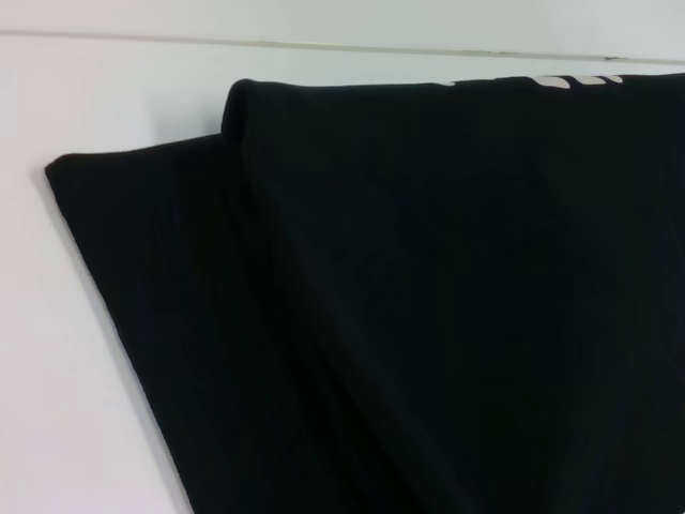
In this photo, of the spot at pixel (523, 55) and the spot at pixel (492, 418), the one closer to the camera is the spot at pixel (492, 418).
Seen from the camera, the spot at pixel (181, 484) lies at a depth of eight inches.
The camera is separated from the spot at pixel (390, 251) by ten inches.
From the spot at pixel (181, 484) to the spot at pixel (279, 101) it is six inches.
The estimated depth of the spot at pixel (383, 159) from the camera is eleven inches.
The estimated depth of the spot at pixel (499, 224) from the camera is twelve inches.
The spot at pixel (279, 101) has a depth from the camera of ten inches.
